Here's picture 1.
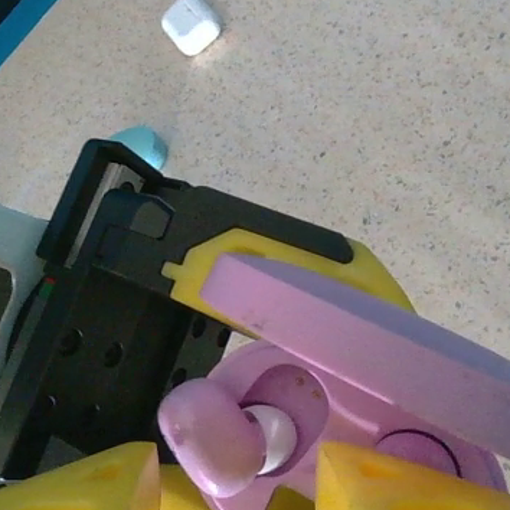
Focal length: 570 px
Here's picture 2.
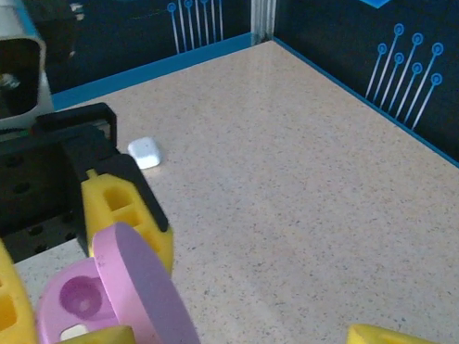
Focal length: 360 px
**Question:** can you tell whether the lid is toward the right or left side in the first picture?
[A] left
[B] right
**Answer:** [B] right

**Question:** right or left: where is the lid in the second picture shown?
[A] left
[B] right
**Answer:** [A] left

